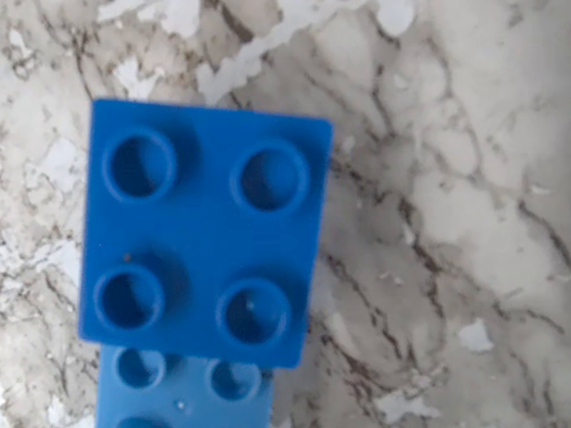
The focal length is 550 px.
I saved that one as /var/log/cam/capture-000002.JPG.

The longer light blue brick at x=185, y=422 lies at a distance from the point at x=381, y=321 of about 50 millimetres.
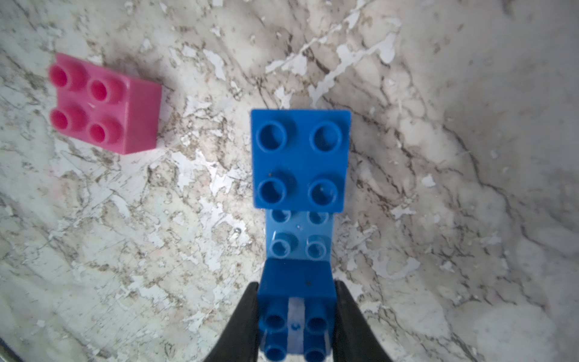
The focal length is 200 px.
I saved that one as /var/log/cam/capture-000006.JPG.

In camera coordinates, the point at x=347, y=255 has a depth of 117 millimetres.
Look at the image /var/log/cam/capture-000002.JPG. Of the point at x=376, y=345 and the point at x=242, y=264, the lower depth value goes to the point at x=242, y=264.
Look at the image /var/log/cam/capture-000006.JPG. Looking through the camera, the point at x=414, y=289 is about 120 millimetres away.
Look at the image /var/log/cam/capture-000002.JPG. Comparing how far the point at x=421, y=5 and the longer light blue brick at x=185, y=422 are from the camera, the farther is the point at x=421, y=5.
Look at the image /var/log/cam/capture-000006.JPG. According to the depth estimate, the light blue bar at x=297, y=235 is 86 millimetres from the camera.
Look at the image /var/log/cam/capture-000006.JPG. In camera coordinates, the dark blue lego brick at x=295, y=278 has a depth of 79 millimetres.
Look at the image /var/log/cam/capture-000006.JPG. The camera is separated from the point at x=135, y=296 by 136 millimetres.
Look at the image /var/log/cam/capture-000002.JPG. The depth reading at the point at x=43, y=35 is 102 millimetres.
